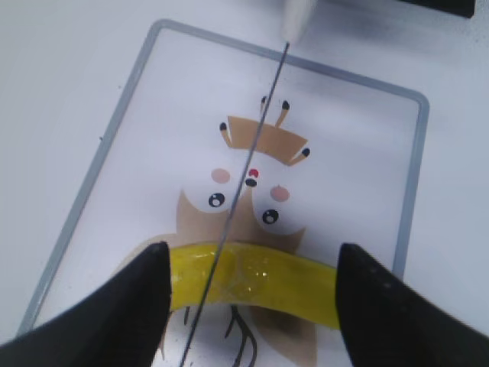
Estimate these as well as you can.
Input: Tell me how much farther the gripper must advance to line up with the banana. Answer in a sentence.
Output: The gripper's remaining advance to be level with the banana is 7.7 centimeters.
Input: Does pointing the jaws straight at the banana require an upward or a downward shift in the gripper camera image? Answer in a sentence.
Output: In the camera picture, the jaws need to travel toward the banana by going down.
